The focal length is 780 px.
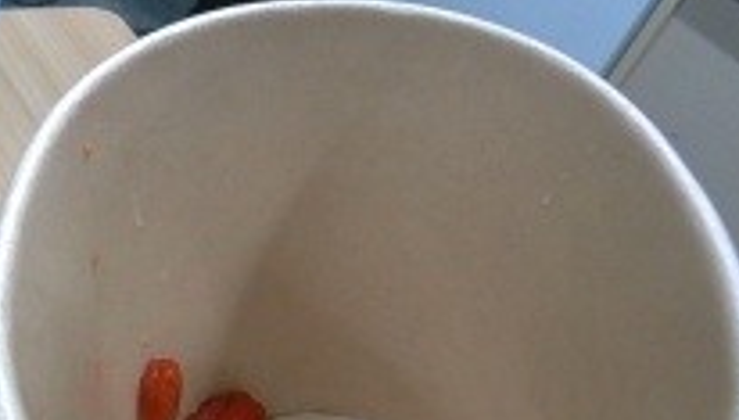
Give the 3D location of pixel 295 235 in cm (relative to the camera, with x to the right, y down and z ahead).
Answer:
(-1.3, 0.4, 13.6)

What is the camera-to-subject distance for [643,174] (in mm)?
90

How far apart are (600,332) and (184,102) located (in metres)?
0.058

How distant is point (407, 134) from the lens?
4.60 inches

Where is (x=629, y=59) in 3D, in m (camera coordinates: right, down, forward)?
(0.455, -0.266, 1.482)

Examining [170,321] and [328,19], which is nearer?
[328,19]

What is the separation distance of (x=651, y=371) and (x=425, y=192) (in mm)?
47

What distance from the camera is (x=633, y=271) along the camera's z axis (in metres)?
0.093

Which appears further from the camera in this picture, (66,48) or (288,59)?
(66,48)

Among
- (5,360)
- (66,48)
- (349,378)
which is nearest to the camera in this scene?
(5,360)

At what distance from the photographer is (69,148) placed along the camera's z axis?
81 mm

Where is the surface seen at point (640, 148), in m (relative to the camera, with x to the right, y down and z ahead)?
(0.029, -0.007, 0.091)

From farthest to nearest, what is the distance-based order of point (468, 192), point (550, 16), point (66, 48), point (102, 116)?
point (550, 16), point (66, 48), point (468, 192), point (102, 116)

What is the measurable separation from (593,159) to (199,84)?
4.8cm

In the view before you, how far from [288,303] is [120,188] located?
2.46 inches

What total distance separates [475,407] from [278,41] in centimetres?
7.6

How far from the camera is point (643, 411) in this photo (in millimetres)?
89

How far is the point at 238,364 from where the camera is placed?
0.156m

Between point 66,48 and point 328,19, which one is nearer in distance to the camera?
point 328,19

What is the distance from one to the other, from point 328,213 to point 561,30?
149.5cm

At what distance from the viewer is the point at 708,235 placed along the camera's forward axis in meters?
0.083

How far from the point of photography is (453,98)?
10.8 centimetres

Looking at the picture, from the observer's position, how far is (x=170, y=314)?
125 mm
